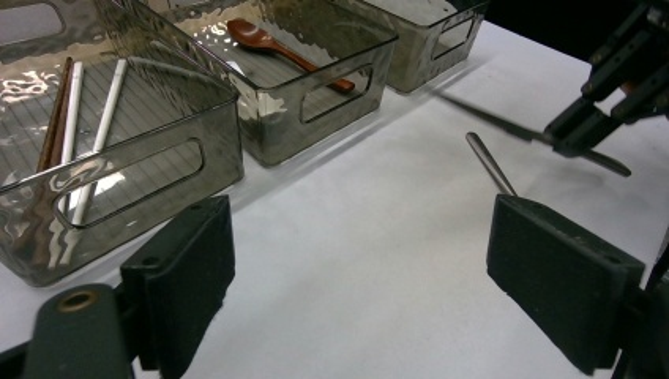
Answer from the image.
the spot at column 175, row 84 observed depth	0.298 metres
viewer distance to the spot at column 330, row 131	0.315 metres
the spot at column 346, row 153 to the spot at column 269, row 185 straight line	0.077 metres
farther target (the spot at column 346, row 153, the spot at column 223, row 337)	the spot at column 346, row 153
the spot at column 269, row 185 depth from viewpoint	0.275 metres
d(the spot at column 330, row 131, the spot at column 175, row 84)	0.141 metres
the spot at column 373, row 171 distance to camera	0.299 metres
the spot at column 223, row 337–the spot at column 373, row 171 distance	0.174 metres
